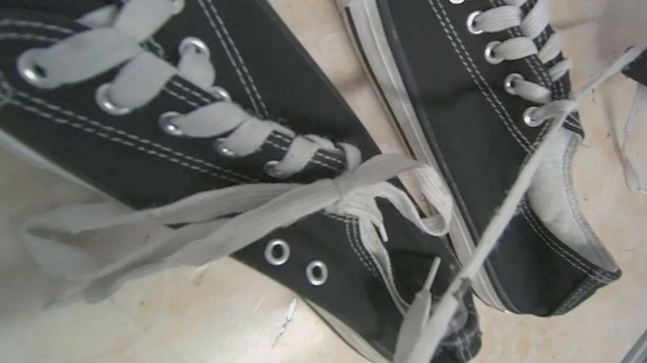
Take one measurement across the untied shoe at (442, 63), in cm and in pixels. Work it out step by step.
Actual size ≈ 8.0 cm
Edge pixels: (378, 90), (549, 19)
Size in pixels = sqrt((549 - 378)^2 + (90 - 19)^2) = 185 px
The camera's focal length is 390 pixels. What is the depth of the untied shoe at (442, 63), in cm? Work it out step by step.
Depth = focal length * actual size / size in pixels = 390 * 8.0 / 185 = 16.9 cm
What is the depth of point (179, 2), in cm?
11.4
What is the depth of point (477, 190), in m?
0.187
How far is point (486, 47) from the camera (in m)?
0.177
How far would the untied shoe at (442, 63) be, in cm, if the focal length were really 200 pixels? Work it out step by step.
Depth = focal length * actual size / size in pixels = 200 * 8.0 / 185 = 8.6 cm
